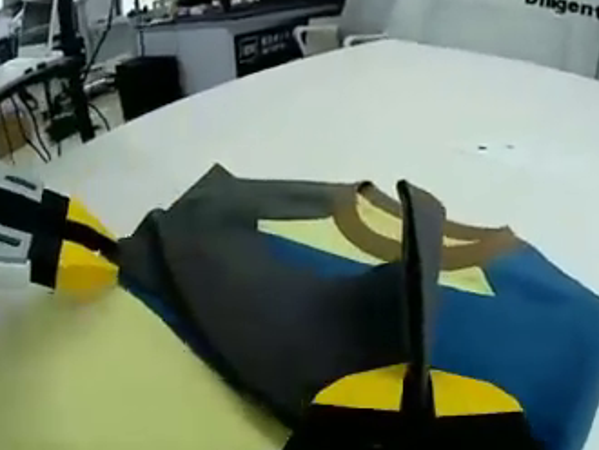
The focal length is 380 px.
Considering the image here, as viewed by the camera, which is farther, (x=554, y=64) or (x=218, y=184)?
(x=554, y=64)

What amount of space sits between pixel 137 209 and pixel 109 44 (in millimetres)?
5442

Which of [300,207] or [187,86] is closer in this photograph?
[300,207]

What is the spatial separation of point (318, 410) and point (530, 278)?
0.620ft

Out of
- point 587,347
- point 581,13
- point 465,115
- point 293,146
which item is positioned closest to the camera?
point 587,347

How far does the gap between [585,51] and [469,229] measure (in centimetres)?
245.1

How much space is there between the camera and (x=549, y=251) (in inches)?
9.20

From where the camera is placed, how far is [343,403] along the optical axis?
3.42 inches

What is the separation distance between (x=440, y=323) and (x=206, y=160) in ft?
0.983

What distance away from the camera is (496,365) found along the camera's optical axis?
0.163 metres

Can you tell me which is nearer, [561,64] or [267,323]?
[267,323]

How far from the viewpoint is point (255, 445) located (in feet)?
0.517

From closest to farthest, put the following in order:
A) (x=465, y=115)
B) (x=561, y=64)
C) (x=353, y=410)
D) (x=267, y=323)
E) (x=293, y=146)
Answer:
(x=353, y=410), (x=267, y=323), (x=293, y=146), (x=465, y=115), (x=561, y=64)

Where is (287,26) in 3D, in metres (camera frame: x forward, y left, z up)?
(2.132, 0.133, 1.195)

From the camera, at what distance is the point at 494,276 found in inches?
8.55

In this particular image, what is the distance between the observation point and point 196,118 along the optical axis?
0.520 metres

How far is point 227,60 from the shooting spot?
2008 millimetres

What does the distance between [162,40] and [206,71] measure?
52.5 centimetres

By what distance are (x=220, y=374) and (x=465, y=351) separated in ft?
0.421

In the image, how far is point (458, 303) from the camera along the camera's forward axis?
0.205 m

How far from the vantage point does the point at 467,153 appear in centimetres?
37.0

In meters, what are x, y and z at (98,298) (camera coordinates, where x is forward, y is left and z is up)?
(0.241, 0.145, -0.052)

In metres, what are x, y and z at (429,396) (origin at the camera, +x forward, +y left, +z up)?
(0.090, -0.032, -0.046)
